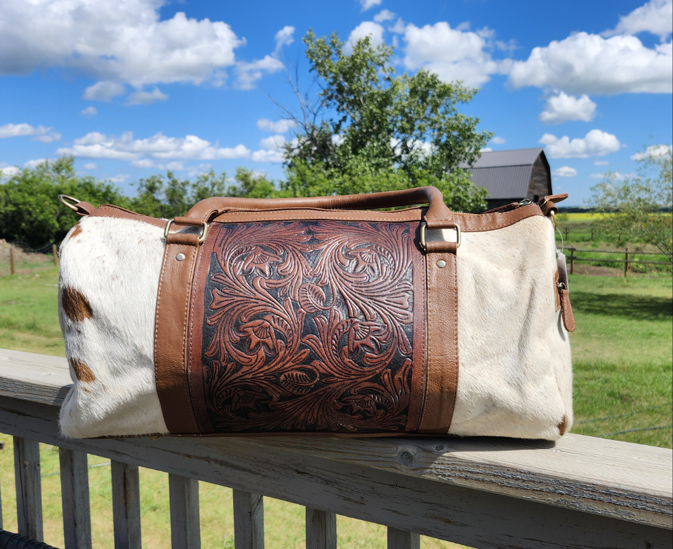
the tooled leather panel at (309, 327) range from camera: 61.0 cm
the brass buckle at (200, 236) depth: 65.6 cm
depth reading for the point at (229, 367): 61.9 cm
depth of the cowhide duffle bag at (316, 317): 61.2 cm
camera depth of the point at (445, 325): 61.0 cm
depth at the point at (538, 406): 61.5 cm
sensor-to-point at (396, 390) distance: 61.3 cm
